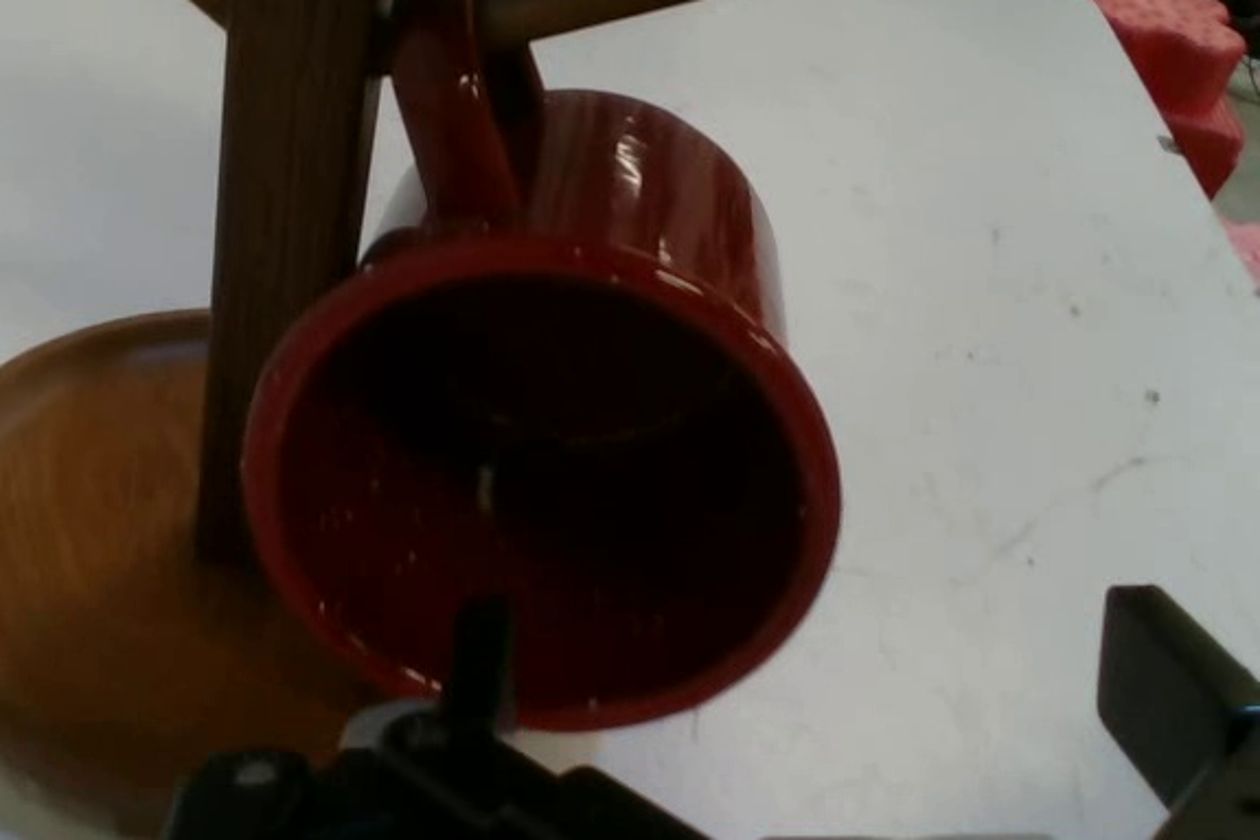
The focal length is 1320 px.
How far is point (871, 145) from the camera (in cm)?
55.9
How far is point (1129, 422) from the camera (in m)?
0.44
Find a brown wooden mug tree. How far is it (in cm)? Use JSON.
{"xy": [104, 637], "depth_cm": 26.5}
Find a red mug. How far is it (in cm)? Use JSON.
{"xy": [546, 406], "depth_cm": 29.9}
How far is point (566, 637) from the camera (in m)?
0.26
